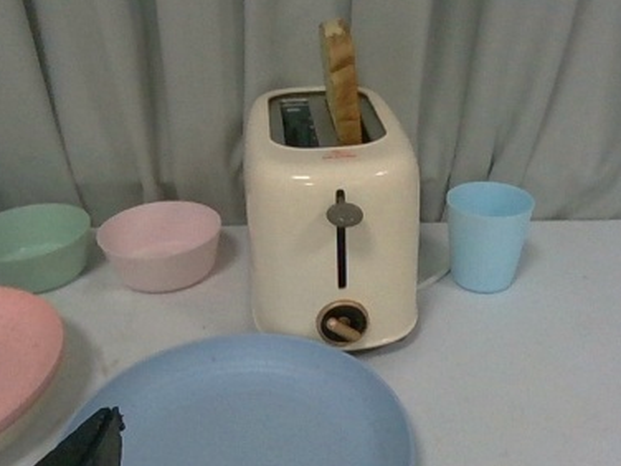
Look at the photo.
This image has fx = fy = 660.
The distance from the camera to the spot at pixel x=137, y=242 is 665 millimetres.
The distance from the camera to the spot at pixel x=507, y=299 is 589 millimetres.
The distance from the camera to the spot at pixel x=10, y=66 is 618 millimetres.
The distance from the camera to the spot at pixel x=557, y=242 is 676 millimetres.
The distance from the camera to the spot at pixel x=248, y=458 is 422 millimetres.
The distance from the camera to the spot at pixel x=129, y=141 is 662 millimetres.
